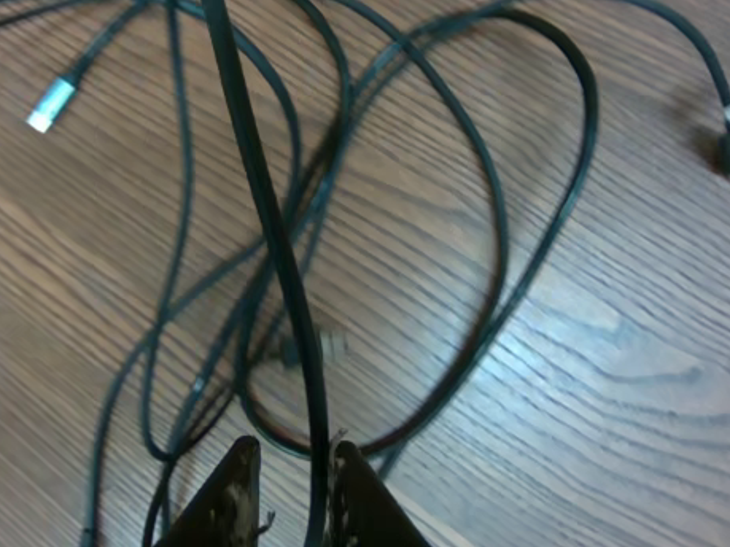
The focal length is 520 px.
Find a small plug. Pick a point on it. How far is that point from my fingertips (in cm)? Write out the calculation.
Where the fingertips would meet: at (293, 464), depth ≈ 9.5 cm
Small plug: at (54, 99), depth ≈ 26.1 cm
Forward = object depth - fingertip depth = 26.1 - 9.5 = 16.6 cm
Right of the fingertips ≈ -12.3 cm
Down from the fingertips ≈ -12.6 cm
Total distance = sqrt(forward^2 + right^2 + down^2) = sqrt(16.6^2 + (-12.3)^2 + (-12.6)^2) = 24.2 cm
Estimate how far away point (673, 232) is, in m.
0.226
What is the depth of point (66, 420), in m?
0.261
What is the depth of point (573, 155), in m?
0.233
